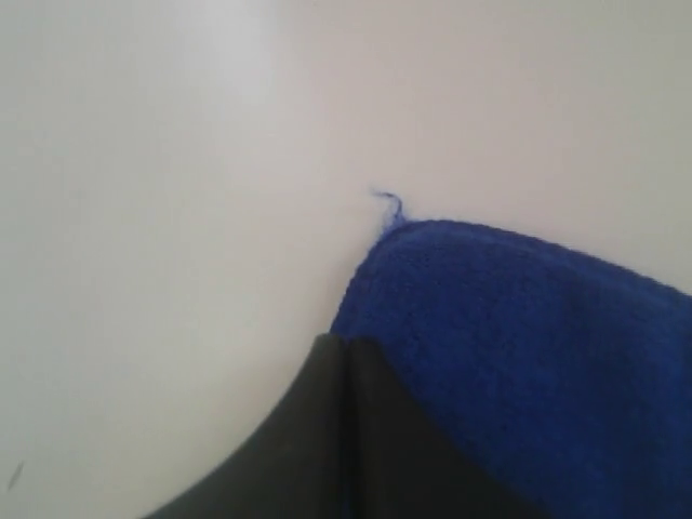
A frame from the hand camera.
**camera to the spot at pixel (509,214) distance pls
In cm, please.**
14.4

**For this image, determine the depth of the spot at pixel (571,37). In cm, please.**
17.2

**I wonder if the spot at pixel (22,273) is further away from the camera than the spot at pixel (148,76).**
no

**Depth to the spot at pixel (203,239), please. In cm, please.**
15.2

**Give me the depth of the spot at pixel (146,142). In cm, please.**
17.3

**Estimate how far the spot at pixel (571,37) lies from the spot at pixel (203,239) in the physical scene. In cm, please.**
13.1

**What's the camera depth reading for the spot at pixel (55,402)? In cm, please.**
13.5

